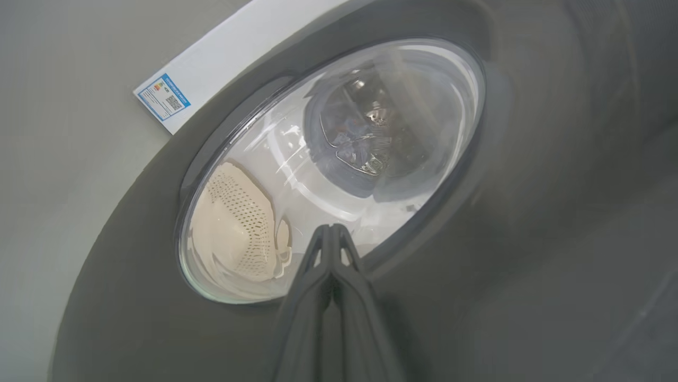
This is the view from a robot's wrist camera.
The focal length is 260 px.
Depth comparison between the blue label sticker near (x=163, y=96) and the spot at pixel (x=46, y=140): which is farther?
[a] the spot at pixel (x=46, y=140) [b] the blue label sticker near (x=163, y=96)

[b]

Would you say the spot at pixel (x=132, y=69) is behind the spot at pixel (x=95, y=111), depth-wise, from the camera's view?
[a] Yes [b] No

[a]

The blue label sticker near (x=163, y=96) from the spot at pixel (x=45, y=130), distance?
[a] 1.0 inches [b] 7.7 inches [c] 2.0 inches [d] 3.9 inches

[b]

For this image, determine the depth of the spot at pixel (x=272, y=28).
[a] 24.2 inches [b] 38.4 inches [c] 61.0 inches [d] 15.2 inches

[d]

